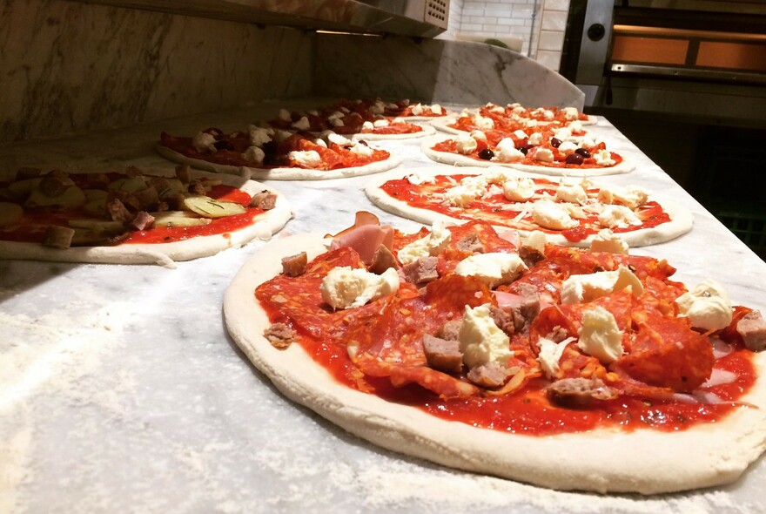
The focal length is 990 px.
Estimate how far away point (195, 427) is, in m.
0.562
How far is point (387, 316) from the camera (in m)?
0.620
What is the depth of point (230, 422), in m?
0.568
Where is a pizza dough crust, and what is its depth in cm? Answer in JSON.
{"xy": [430, 218], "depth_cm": 85.1}
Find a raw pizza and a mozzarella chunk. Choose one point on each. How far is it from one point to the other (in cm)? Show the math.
Raw pizza: at (532, 206), depth ≈ 88.7 cm
Mozzarella chunk: at (599, 285), depth ≈ 65.6 cm
Offset in the image plane ≈ 6.4 cm
Depth offset = 88.7 − 65.6 = 23.1 cm
Distance = √(offset in the image plane² + depth offset²) = √(6.4² + 23.1²) = 24.0 cm
